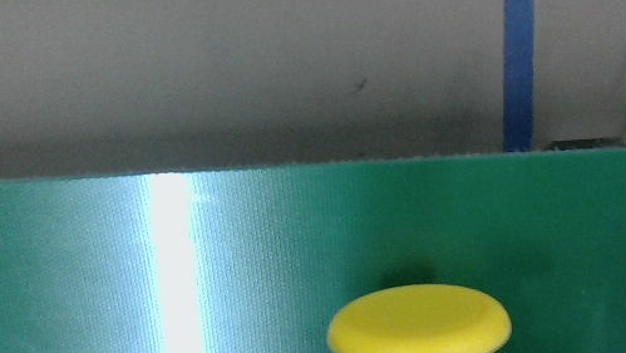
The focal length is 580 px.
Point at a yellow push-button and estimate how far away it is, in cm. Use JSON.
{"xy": [422, 333], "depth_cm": 12.5}
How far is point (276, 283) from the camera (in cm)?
15.4
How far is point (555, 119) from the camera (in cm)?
20.8
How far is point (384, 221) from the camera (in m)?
0.149
